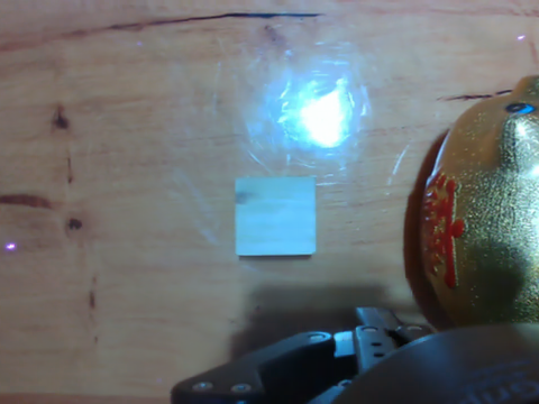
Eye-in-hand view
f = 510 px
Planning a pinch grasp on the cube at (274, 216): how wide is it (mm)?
50 millimeters

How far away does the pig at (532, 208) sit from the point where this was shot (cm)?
24.5 centimeters

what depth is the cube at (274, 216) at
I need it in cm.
31.3 centimeters

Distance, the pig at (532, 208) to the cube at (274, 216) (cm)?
14.3 centimeters

